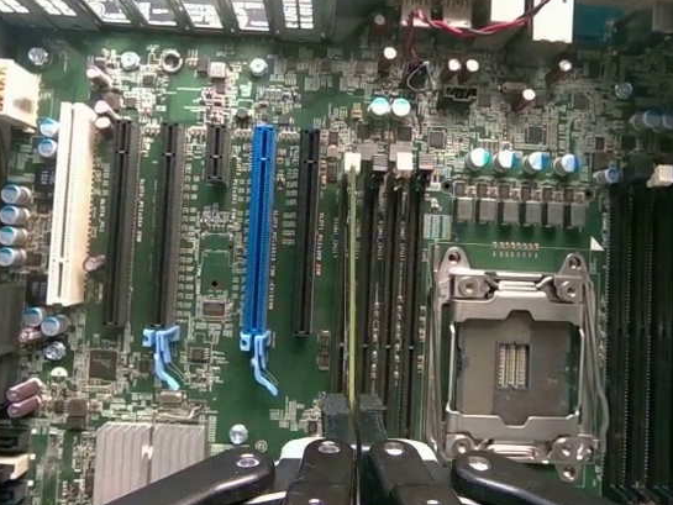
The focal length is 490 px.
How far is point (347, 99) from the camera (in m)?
0.225
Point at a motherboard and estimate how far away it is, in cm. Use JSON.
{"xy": [256, 227], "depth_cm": 21.2}
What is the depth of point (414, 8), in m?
0.212
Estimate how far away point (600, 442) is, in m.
0.215
